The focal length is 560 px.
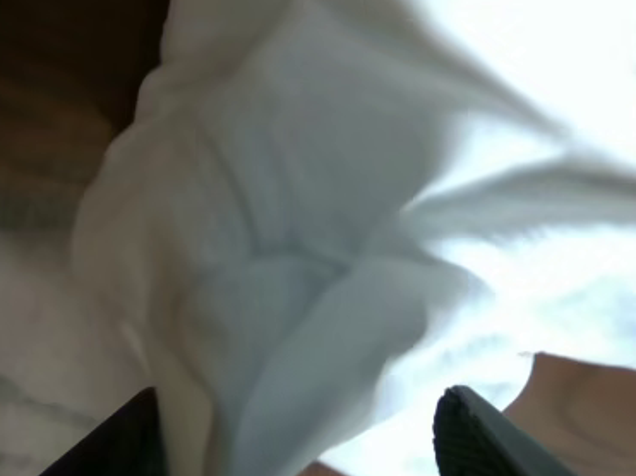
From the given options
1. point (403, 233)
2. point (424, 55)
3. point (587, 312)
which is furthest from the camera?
point (587, 312)

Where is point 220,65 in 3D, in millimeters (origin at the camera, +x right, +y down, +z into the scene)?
(-25, -44, 140)

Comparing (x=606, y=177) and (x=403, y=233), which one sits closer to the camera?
(x=403, y=233)

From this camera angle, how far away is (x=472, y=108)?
0.168 metres

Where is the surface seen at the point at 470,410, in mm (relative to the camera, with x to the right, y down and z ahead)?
(22, 25, 82)

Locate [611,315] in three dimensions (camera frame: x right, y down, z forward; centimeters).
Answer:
(12.6, 3.3, 24.1)

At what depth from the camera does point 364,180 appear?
16.8cm

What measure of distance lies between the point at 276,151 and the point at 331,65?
0.028 meters

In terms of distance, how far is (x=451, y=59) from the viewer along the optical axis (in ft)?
0.522

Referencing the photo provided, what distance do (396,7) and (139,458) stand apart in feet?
0.406

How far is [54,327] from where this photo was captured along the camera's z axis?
147 mm

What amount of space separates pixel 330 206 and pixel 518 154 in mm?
69

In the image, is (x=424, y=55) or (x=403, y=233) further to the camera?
(x=403, y=233)

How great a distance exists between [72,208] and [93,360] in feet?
0.150

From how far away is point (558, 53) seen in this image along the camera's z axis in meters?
0.180

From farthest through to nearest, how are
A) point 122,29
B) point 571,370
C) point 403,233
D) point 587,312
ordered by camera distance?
1. point 571,370
2. point 587,312
3. point 403,233
4. point 122,29

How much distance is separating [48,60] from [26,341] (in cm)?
7.2

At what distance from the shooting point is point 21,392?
0.149 metres

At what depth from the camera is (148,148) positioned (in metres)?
0.138

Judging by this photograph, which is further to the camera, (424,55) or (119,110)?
(424,55)

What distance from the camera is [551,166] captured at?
19.9 cm

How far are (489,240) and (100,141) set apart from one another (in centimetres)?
12.5

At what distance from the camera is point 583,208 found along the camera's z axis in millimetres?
207
